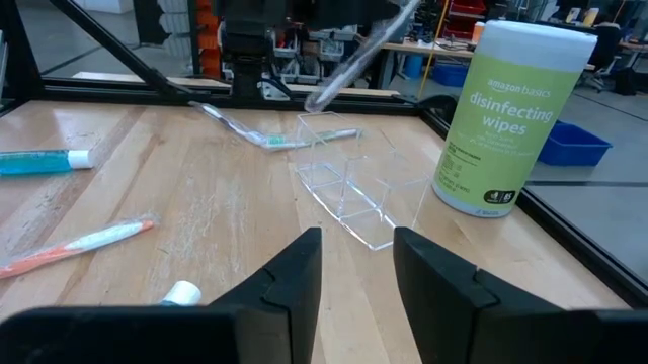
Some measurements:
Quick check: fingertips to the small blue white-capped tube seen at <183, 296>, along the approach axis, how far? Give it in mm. roughly 100mm
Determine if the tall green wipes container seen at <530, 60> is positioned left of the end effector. nope
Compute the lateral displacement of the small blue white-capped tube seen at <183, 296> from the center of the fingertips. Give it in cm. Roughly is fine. 12cm to the left
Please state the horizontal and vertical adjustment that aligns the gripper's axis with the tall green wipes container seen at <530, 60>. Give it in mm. 184mm to the right, 58mm up
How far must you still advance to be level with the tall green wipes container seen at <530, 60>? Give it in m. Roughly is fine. roughly 0.23m
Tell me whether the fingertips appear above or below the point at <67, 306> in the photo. above
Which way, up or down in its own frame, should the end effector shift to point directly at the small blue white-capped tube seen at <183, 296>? down
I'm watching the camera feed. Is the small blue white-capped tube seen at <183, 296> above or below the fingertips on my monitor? below
